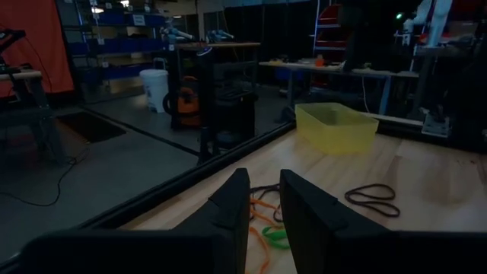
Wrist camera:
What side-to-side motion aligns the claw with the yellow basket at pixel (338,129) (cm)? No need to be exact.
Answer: The horizontal offset in the image from the tool tip to the yellow basket is 18 centimeters to the right.
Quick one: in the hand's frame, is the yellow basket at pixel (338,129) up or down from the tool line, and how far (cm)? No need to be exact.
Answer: The gripper's vertical error to the yellow basket at pixel (338,129), expressed in its own frame, is 10 centimeters down.
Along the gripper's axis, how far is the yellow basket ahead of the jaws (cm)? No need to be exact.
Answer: Along the gripper's pointing direction, the yellow basket lies ahead of the fingertips by 39 centimeters.
